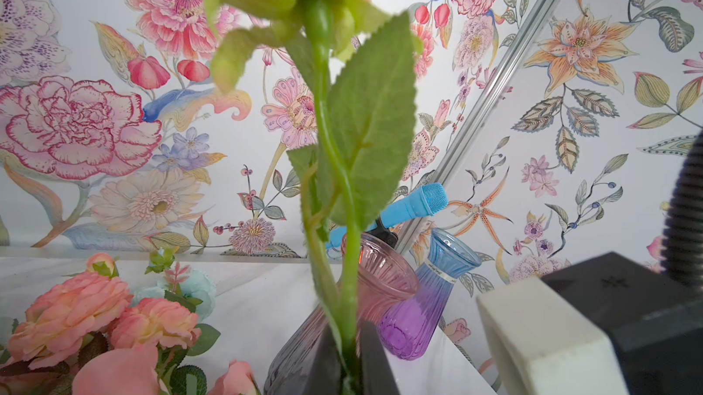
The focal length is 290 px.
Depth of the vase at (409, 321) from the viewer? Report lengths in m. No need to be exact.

It's about 0.54 m away.

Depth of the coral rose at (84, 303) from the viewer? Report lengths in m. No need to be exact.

It's about 0.23 m away.

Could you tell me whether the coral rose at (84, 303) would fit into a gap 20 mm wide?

no

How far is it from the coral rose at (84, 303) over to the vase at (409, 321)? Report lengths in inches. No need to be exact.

~19 in

